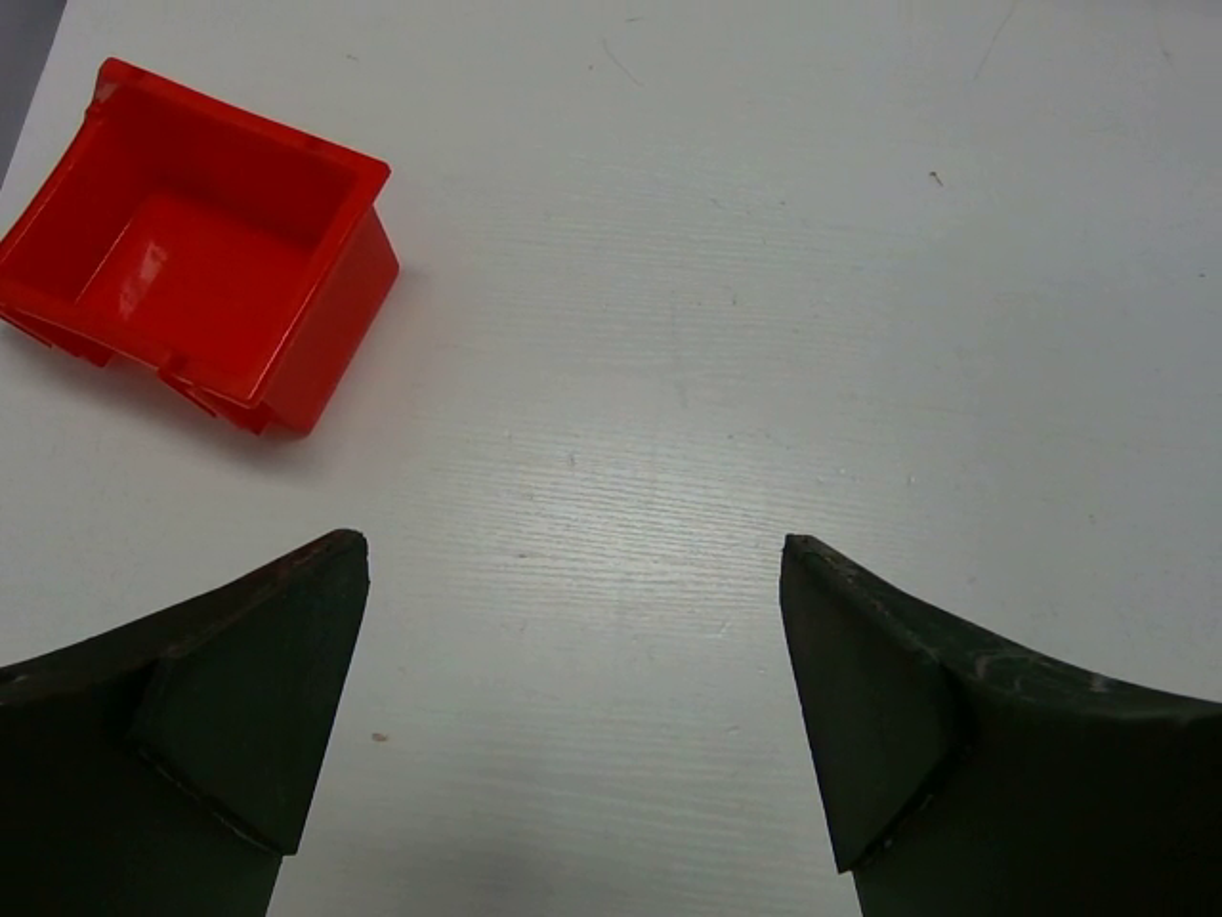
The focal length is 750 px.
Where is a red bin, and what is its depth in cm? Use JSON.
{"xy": [201, 239], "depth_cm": 39.2}
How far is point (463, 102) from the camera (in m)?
0.42
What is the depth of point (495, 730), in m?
0.33
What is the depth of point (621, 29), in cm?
43.6
